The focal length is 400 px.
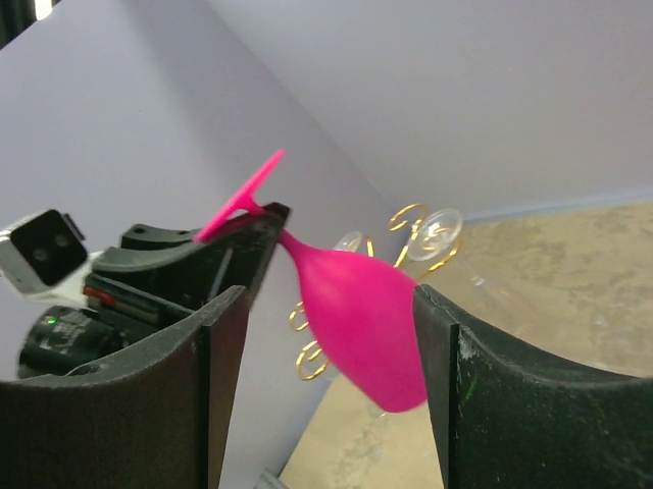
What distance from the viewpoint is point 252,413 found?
887mm

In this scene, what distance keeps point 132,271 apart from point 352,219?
0.849 m

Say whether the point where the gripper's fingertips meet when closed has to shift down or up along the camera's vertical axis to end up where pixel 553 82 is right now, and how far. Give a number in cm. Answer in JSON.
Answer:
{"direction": "up", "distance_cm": 28.1}

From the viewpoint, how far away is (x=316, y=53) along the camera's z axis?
2.726ft

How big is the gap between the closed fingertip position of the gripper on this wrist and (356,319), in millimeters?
93

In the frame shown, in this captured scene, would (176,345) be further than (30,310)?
No

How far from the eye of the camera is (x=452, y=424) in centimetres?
10.2

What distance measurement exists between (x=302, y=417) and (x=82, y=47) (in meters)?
0.903

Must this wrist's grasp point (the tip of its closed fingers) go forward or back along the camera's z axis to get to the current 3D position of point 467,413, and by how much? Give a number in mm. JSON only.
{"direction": "back", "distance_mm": 59}

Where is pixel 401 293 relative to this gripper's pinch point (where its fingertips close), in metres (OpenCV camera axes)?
(0.042, 0.011, 0.092)

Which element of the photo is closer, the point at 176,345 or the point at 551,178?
the point at 176,345

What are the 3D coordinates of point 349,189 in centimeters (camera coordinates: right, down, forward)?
(4.3, -15.9, 106.6)

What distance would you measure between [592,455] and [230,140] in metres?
0.927

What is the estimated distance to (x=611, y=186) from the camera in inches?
28.47

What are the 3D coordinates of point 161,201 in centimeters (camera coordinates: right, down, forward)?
(-35.1, -10.0, 81.6)

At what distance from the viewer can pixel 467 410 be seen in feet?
0.296

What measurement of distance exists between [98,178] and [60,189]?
66 mm

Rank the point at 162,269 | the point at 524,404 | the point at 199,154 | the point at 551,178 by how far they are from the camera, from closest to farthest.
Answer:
the point at 524,404
the point at 162,269
the point at 551,178
the point at 199,154

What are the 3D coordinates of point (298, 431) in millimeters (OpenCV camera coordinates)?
(-82, 430, 944)

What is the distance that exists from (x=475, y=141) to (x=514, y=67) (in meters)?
0.181

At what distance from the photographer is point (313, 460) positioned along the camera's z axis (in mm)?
826

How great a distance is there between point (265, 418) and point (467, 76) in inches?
32.05

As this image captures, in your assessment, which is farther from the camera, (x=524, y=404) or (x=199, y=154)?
(x=199, y=154)

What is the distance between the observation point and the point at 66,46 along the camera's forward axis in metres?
0.735

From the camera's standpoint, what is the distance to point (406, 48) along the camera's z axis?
2.344 ft

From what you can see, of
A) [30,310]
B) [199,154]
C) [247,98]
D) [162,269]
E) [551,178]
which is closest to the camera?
[162,269]

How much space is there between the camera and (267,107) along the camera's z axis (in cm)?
94.7
